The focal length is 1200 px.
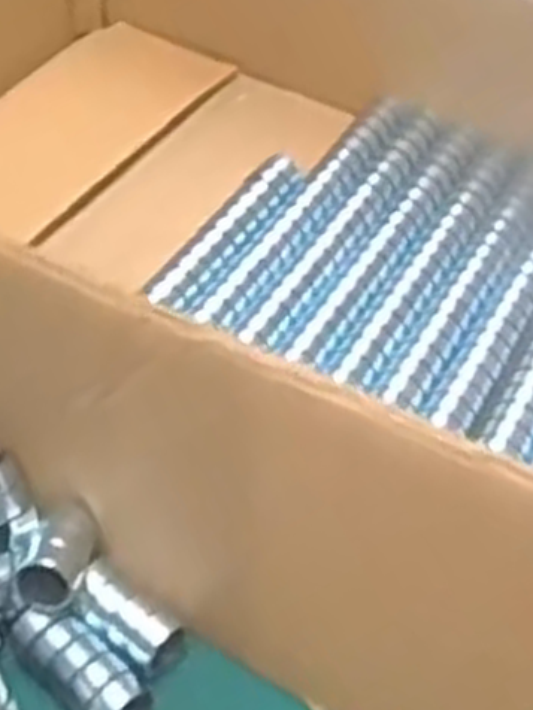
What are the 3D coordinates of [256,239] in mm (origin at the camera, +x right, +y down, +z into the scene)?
(-5, -55, 567)

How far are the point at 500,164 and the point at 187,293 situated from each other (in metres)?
0.182

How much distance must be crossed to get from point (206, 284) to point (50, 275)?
134 millimetres

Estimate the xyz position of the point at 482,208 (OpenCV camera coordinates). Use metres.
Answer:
(0.107, -0.072, 0.582)

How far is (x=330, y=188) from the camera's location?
0.592m

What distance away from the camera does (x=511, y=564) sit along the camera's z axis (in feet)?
1.242

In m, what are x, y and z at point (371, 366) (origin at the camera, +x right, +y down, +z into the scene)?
(0.044, 0.004, 0.511)

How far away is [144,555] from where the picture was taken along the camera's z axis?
0.462 m

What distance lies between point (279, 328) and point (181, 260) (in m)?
0.059

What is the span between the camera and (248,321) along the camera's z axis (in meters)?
0.529

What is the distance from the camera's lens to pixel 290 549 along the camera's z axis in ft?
1.396

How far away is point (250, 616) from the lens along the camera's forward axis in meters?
0.451

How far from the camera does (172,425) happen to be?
0.425m

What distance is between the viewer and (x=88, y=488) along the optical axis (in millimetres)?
462

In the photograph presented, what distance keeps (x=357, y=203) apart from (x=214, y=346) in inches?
8.19

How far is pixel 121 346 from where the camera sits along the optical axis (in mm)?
417

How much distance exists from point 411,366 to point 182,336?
14.1 cm

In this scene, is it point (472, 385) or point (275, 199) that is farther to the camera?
point (275, 199)

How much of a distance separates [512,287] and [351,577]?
187mm
